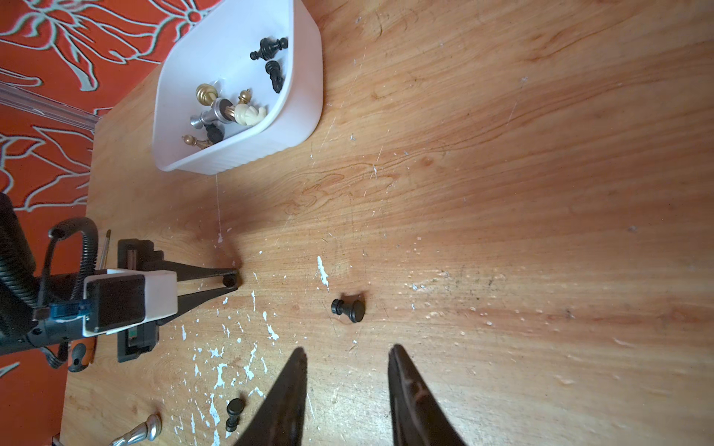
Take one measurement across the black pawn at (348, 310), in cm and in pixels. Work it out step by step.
Actual span ≈ 3.0 cm
Edges: (331, 310), (364, 311)
Span in pixels = √((364 - 331)² + (311 - 310)²) = 33 px
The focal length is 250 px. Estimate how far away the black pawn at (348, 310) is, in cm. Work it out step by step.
Distance = focal length · actual span / span in pixels = 250 · 3.0 / 33 = 22.7 cm
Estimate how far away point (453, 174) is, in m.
0.197
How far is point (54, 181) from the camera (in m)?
0.639
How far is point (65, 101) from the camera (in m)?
0.643
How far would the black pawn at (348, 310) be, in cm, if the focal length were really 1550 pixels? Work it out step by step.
Distance = focal length · actual span / span in pixels = 1550 · 3.0 / 33 = 140.9 cm
